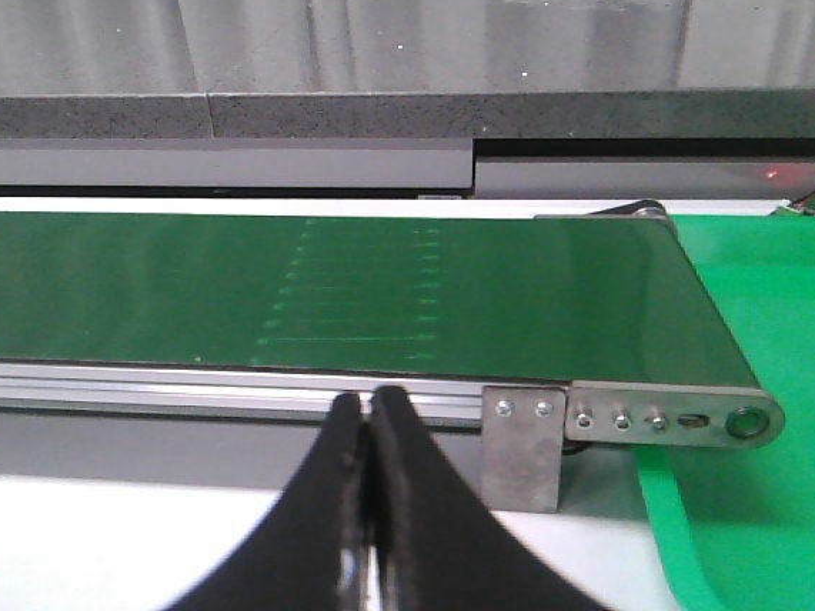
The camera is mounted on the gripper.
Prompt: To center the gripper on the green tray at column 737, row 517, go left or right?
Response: right

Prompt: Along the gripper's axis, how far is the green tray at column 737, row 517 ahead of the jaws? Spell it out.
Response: fifteen centimetres

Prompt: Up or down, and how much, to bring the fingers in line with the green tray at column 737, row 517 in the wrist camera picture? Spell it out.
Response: down by fourteen centimetres

